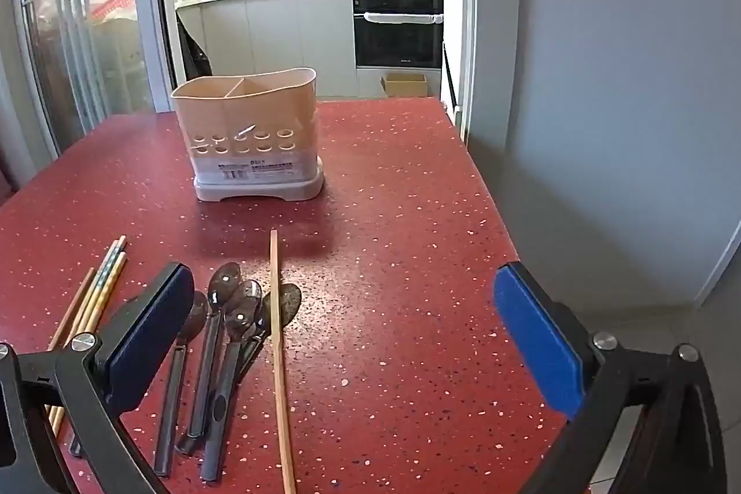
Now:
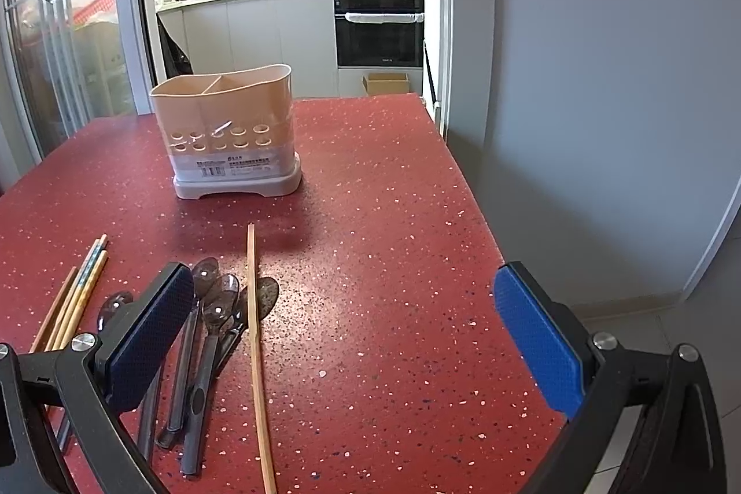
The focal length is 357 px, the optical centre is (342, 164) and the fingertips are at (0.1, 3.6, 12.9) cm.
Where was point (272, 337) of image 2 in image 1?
[294, 344]
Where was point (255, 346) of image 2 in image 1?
[278, 354]
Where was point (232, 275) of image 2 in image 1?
[255, 280]
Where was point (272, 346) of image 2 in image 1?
[294, 354]
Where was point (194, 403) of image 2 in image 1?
[215, 410]
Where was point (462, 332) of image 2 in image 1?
[483, 343]
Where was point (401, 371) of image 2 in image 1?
[423, 381]
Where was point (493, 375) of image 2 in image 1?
[512, 386]
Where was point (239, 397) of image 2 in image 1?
[260, 405]
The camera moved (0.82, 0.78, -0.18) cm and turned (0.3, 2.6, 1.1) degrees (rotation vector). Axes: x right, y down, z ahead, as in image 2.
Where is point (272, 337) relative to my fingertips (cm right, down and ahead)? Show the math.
Same point in image 1: (294, 344)
Lens distortion: too large to triangulate
Depth ≈ 23.3 cm
Right of the camera ≈ -5.1 cm
Down from the camera ≈ 12.5 cm
From the fingertips = (right, down, depth) - fingertips = (-5.1, 12.5, 23.3) - (0.1, 3.6, 12.9) = (-5.2, 8.9, 10.4) cm
Would the fingertips close on that exact spot? no
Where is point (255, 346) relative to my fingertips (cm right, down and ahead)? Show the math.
Same point in image 1: (278, 354)
Lens distortion: significant, but it mostly cancels in the depth
Corrected for the turn = (278, 354) rotated by (-0.3, -2.6, -1.1) degrees = (265, 360)
Shift in y = 360 - 346 = 14 px
Pixels from centre = 360 - 164 = 196 px
Depth = (focal length · move down - pixels from centre · move ahead) / shift = (357 · 0.78 - 196 · (-0.18)) / 14 = (278.46 - (-35.28)) / 14 = 313.74 / 14 = 22.4 cm
Right of the camera ≈ -6.1 cm
Down from the camera ≈ 12.9 cm
From the fingertips = (right, down, depth) - fingertips = (-6.1, 12.9, 22.4) - (0.1, 3.6, 12.9) = (-6.2, 9.3, 9.5) cm
Would the fingertips close on that exact spot? no
